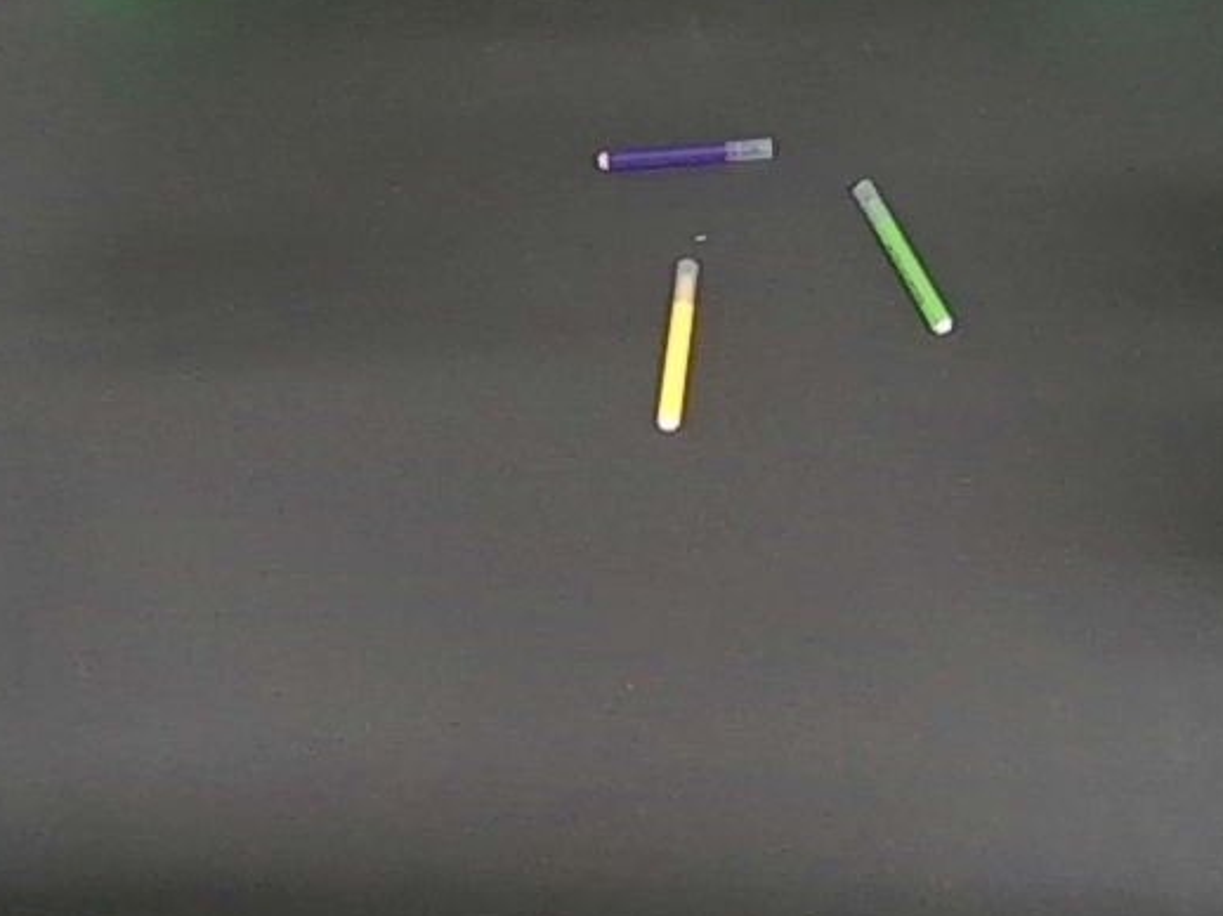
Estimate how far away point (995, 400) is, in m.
1.100
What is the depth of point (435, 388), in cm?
112.5
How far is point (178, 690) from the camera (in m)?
1.052
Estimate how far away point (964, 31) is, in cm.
120.6
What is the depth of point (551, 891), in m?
0.998
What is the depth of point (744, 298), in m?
1.135
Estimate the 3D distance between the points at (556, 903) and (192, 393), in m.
0.446
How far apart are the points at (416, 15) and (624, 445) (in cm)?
39.7
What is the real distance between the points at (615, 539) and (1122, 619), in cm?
34.8
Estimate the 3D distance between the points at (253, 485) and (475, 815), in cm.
28.4
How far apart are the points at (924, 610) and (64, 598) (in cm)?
59.5
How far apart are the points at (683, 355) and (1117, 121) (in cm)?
38.3
